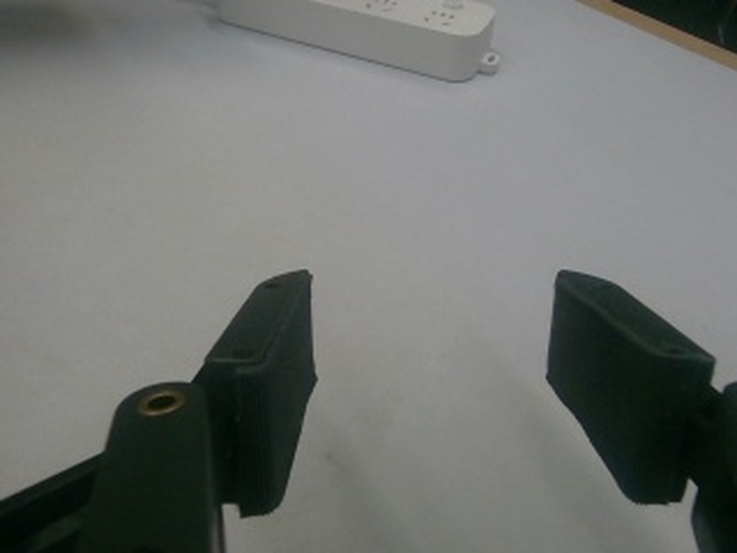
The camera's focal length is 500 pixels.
the surface at x=233, y=450–the surface at x=441, y=210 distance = 18.7 cm
the surface at x=233, y=450 depth estimate = 7.0 cm
the surface at x=441, y=210 distance to camera = 24.0 cm
distance from camera to the surface at x=473, y=33 = 31.5 cm
the surface at x=249, y=130 depth value = 27.6 cm
depth reading for the surface at x=583, y=496 = 15.1 cm
distance from camera to the surface at x=114, y=259 = 20.3 cm
